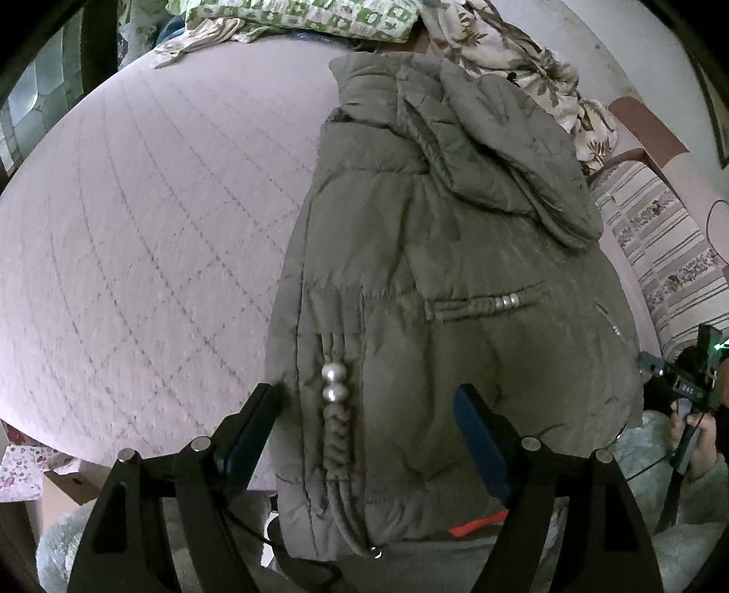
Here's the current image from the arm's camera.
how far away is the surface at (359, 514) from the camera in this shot About 4.4 in
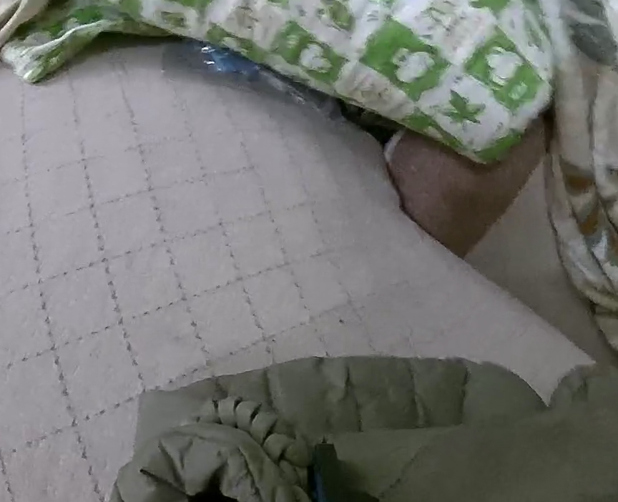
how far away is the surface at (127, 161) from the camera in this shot About 9.6 in
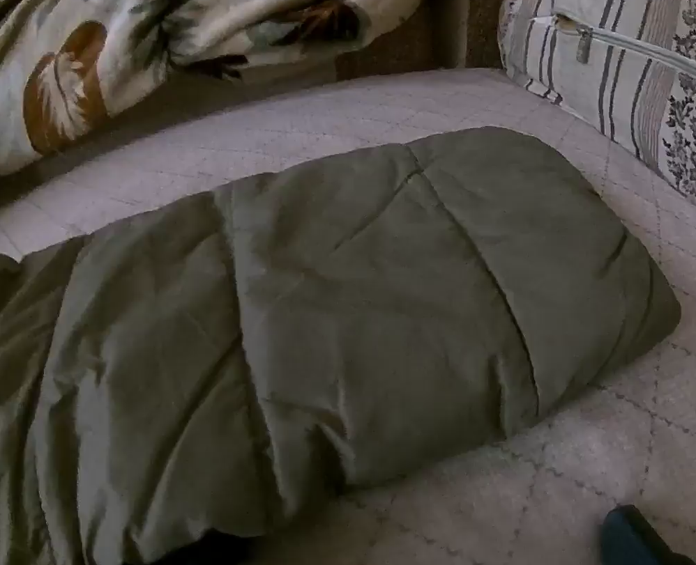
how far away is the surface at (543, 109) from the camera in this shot About 13.0 in
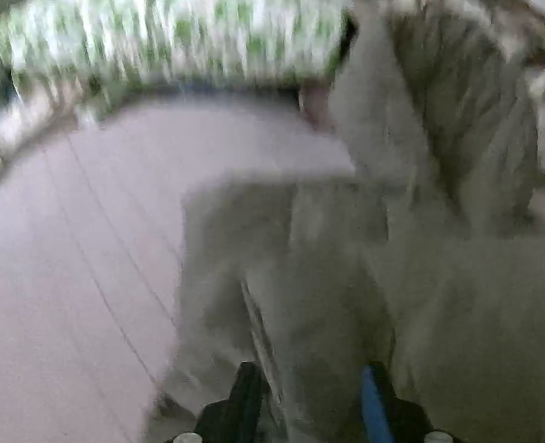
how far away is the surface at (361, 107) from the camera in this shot About 13.6 in
